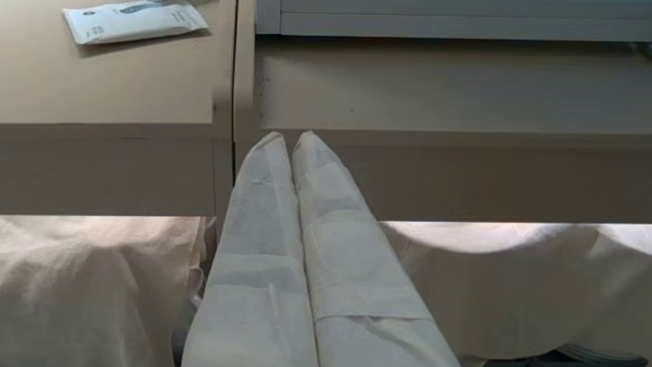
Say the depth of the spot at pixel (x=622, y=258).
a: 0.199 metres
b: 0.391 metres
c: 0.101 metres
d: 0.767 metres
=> d: 0.767 metres
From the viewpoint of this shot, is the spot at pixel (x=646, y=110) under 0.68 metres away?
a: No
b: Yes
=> b: Yes
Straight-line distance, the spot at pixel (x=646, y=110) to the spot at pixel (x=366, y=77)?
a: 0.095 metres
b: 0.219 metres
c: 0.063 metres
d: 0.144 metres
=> b: 0.219 metres
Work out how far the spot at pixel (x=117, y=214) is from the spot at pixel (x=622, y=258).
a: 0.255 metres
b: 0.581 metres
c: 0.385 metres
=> b: 0.581 metres
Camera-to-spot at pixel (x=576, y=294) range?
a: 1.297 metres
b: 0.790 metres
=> b: 0.790 metres
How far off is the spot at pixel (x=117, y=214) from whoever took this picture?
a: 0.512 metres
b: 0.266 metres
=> a: 0.512 metres
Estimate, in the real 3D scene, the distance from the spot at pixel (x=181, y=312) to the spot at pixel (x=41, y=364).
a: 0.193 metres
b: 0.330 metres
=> a: 0.193 metres
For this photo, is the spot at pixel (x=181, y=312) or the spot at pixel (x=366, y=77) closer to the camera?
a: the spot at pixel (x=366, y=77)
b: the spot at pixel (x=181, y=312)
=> a: the spot at pixel (x=366, y=77)
